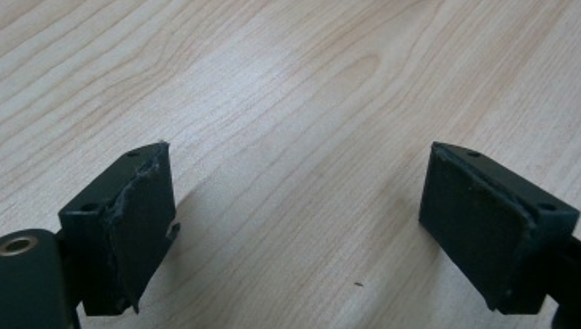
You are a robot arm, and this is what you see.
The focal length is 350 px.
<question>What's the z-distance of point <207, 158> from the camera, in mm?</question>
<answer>110 mm</answer>
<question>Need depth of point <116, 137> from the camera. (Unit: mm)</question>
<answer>112 mm</answer>
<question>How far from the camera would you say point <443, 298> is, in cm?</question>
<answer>9.4 cm</answer>
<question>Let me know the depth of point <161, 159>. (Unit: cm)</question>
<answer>8.4 cm</answer>
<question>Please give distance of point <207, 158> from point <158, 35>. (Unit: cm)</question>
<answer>5.8 cm</answer>
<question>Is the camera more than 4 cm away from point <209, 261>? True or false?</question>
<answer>true</answer>
